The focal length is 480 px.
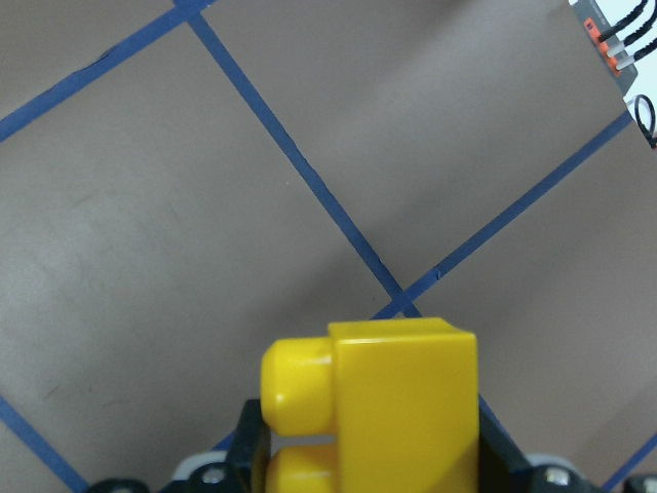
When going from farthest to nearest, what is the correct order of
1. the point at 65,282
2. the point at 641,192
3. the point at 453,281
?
1. the point at 641,192
2. the point at 453,281
3. the point at 65,282

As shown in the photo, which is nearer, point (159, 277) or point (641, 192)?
point (159, 277)

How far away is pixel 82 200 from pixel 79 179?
0.043 ft

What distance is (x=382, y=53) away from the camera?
0.33m

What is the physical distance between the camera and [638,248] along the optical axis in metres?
0.38

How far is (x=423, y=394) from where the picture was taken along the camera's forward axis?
4.90 inches

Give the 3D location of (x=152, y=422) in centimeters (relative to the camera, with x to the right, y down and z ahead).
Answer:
(-11.6, 11.3, 30.8)

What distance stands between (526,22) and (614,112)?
10.1cm

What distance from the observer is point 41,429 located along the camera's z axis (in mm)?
293

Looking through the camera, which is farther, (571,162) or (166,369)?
(571,162)

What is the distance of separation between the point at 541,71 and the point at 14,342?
402 mm

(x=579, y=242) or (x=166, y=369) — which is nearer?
(x=166, y=369)

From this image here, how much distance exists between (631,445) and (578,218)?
19.6cm

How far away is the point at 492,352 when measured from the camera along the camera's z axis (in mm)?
358

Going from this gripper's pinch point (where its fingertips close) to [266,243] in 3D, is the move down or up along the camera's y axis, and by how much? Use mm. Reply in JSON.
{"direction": "up", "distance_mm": 61}

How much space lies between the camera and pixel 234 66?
30.7 cm

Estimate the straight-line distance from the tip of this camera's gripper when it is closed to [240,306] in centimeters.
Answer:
17.2

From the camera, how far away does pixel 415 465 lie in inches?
4.89

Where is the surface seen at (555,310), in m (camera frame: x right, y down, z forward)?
(0.174, 0.048, 0.368)

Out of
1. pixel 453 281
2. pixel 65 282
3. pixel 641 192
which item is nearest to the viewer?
pixel 65 282

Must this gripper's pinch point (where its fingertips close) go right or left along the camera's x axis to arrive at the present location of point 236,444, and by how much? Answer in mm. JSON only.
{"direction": "left", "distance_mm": 37}

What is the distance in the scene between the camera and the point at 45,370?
292mm

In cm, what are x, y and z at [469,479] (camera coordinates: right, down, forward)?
(3.7, 6.2, 12.8)

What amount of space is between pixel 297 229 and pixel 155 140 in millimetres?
105

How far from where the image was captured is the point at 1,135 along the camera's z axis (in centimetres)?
28.0

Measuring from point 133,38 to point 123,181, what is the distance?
0.09m

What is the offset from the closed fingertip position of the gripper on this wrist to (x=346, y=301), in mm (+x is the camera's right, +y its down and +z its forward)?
(-2, -21, 170)
